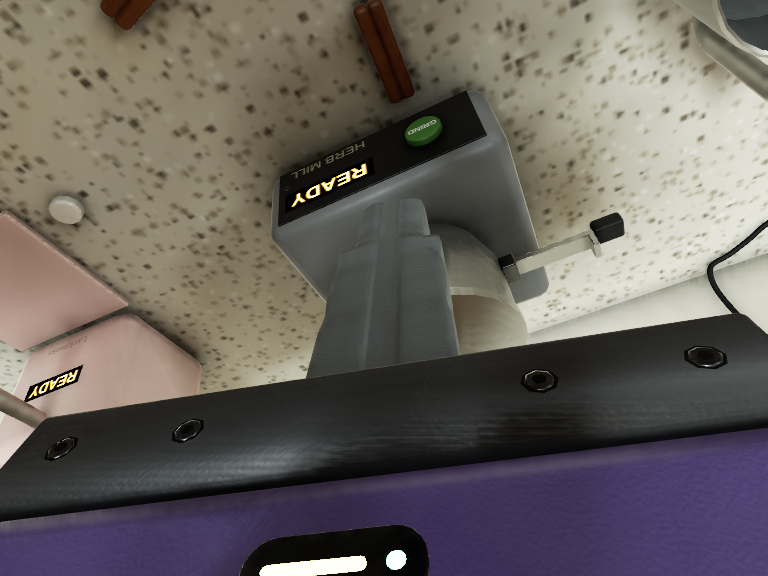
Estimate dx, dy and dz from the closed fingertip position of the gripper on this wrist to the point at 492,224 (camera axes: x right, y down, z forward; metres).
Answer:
(0.079, -0.029, 0.213)

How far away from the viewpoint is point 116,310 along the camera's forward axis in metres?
0.530

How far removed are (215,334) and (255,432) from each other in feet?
1.798

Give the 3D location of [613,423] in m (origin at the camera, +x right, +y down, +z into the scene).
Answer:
(0.026, 0.016, 0.059)

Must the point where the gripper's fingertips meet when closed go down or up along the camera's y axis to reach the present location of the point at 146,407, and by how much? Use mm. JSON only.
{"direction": "down", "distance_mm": 40}

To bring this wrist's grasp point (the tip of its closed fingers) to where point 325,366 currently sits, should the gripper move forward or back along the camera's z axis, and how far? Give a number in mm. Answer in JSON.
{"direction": "back", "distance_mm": 85}

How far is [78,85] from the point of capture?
367 mm

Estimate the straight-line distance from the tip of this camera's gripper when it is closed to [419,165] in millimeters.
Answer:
188

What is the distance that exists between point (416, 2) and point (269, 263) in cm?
27.5

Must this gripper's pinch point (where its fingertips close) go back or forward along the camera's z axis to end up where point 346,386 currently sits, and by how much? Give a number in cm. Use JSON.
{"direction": "back", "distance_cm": 10.9}

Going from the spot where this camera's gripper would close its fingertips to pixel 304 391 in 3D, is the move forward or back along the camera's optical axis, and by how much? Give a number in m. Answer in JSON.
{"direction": "back", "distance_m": 0.108}

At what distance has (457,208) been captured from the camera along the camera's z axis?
0.382 m

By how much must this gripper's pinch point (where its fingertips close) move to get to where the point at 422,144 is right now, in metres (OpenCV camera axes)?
(0.022, -0.083, 0.182)

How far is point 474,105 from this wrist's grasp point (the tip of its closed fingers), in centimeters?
22.9

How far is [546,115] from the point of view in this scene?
1.403 ft

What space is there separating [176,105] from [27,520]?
378 millimetres

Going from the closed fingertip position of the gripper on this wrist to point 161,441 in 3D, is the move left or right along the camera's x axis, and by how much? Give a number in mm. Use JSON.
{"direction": "left", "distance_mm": 37}

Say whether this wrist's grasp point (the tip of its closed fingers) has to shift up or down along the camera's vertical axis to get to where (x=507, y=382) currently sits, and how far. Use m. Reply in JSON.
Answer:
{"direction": "down", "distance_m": 0.033}

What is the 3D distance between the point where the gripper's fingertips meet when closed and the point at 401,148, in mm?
211

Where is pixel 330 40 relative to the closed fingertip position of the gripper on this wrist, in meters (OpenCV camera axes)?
(-0.043, -0.156, 0.179)
